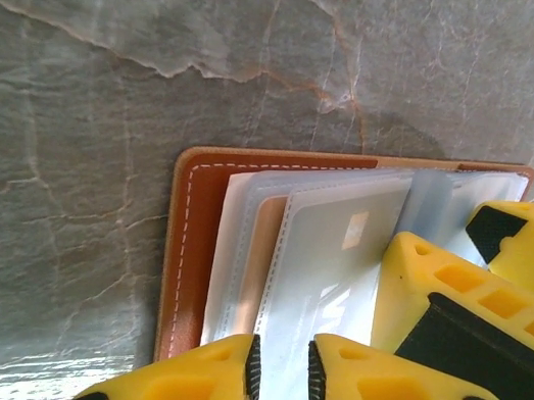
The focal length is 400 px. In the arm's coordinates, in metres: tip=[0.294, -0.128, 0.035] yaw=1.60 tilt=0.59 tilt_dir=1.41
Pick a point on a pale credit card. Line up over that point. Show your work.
Pale credit card: at (340, 253)
Spot straight below the gripper: (251, 310)
Offset right in the picture ≈ 0.030 m
Offset up in the picture ≈ 0.005 m
Picture right, in the arm's axes = (cos(yaw), sin(yaw)) = (cos(1.60), sin(1.60)) = (-0.029, 1.000)
Picture up, in the arm's axes = (-sin(yaw), cos(yaw)) = (-1.000, -0.029)
Move = offset right * picture right + offset up * picture up = 0.030 * (-0.029, 1.000) + 0.005 * (-1.000, -0.029) = (-0.006, 0.030) m
Goal = tip + move = (0.294, -0.128) + (-0.006, 0.030) = (0.288, -0.098) m
Length of the move = sqrt((-0.006)^2 + 0.030^2) = 0.031 m
Lined up before moving (within 0.02 m)? 0.031 >= 0.02, so no
